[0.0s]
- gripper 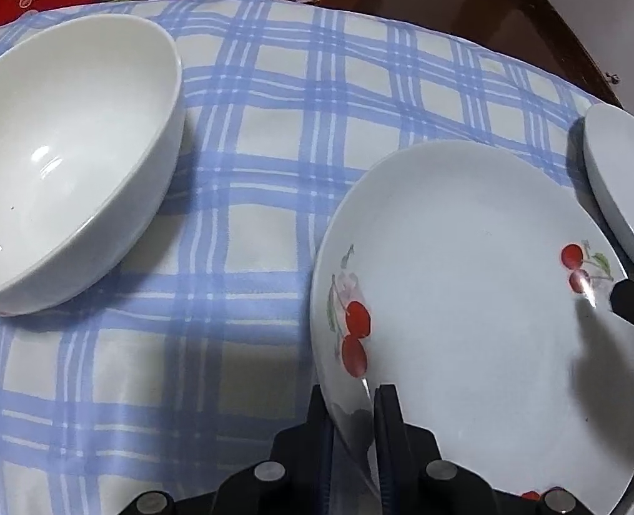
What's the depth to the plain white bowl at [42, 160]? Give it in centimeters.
approximately 14.9 centimetres

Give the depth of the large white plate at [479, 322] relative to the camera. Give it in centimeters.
approximately 15.7 centimetres

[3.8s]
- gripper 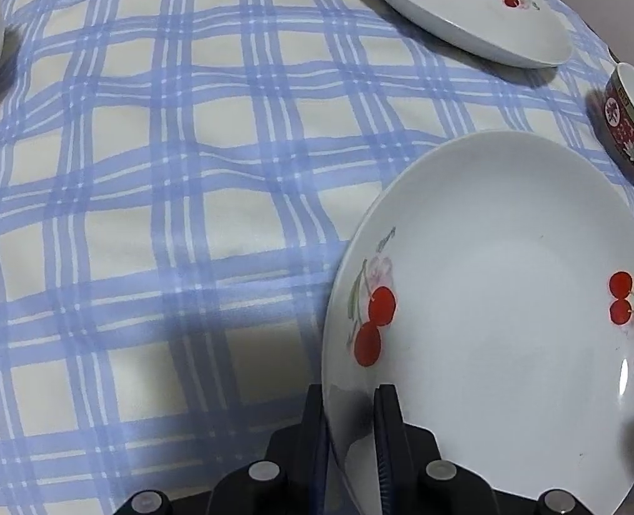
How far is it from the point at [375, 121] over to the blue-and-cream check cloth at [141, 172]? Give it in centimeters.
approximately 11.3 centimetres

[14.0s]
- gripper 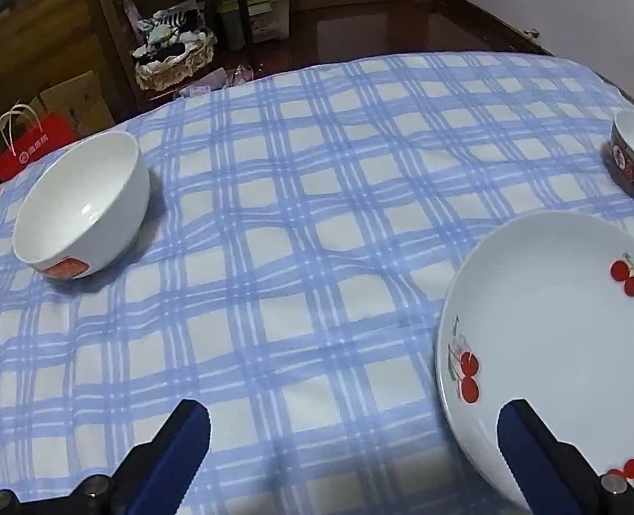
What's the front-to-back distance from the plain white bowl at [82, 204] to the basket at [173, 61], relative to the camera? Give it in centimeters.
approximately 72.1 centimetres

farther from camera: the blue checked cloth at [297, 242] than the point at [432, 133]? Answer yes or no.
no

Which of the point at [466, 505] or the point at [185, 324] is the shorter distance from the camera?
the point at [466, 505]

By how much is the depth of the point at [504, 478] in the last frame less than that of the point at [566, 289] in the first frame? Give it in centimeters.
2.4 centimetres

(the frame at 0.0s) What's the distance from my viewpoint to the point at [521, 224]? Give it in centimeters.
approximately 17.8 centimetres

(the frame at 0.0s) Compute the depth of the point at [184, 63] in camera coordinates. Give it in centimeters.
approximately 18.4 centimetres

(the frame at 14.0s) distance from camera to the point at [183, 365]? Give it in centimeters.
approximately 22.6 centimetres

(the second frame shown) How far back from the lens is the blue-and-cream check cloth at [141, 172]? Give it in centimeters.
approximately 15.0 centimetres

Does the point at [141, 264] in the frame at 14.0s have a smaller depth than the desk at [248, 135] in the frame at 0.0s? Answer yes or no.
no

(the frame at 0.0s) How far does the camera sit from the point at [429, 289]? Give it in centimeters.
approximately 15.7 centimetres

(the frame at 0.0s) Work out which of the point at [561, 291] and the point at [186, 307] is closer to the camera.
the point at [186, 307]

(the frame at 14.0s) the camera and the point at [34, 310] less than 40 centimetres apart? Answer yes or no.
yes

